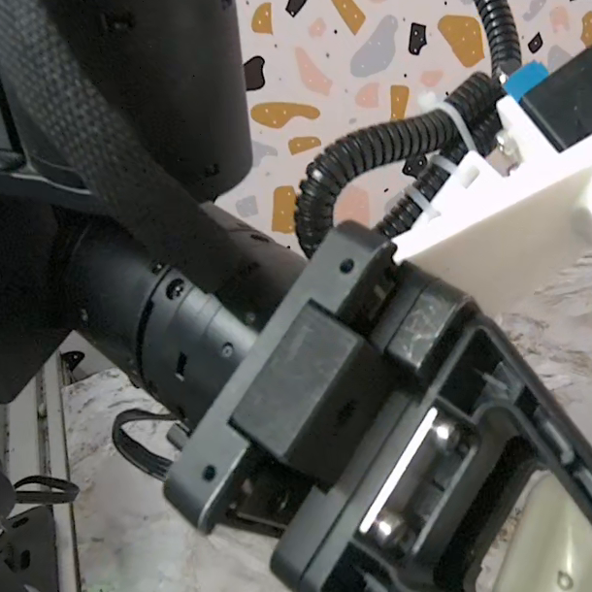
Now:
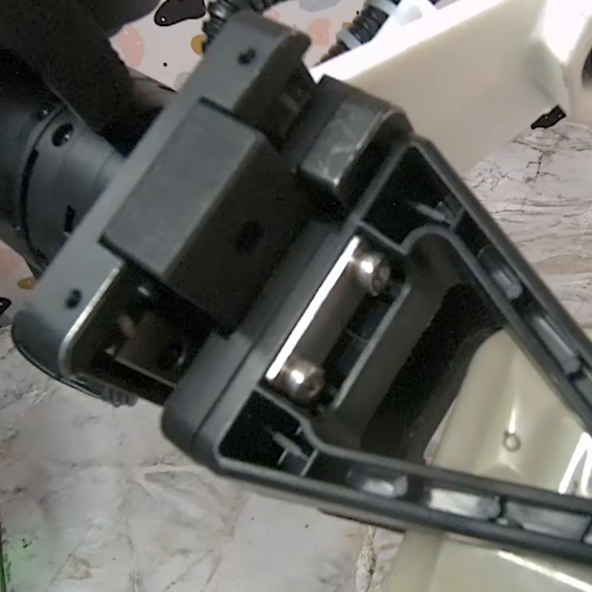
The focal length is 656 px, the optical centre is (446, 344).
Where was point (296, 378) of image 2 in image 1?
[384, 530]
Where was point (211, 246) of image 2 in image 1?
[309, 417]
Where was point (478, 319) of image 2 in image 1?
[533, 455]
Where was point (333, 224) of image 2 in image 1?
[414, 396]
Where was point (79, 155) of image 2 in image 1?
[189, 308]
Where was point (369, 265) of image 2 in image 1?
[444, 431]
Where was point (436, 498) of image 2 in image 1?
out of view
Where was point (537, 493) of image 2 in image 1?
out of view
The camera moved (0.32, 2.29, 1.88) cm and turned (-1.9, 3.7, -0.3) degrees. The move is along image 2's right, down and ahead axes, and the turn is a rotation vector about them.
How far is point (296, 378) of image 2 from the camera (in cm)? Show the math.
Match in image 1: (384, 530)
Lens distortion: small, but non-square pixels can throw off triangulation
Depth ≈ 11.0 cm
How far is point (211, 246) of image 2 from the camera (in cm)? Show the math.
Match in image 1: (309, 417)
Lens distortion: small
Without the rotation = (309, 417) rotated by (1.9, -3.7, 0.3) degrees = (264, 395)
Shift in y = 395 − 246 = 149 px
Pixels from centre = 395 − 344 = 51 px
Depth = (focal length × move down − pixels from centre × move ahead) / shift = (656 × 2.29 − 51 × 1.88) / 149 = (1502.24 − 95.88) / 149 = 1406.36 / 149 = 9.4 cm
